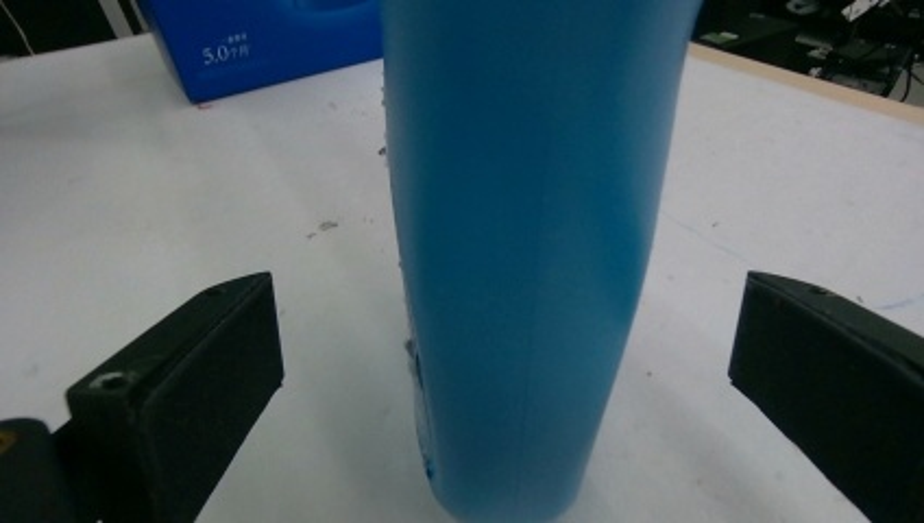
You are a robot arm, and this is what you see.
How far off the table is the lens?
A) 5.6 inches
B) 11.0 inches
A

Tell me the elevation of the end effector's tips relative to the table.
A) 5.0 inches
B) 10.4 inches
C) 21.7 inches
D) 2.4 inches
D

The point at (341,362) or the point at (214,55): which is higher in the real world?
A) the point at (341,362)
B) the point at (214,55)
B

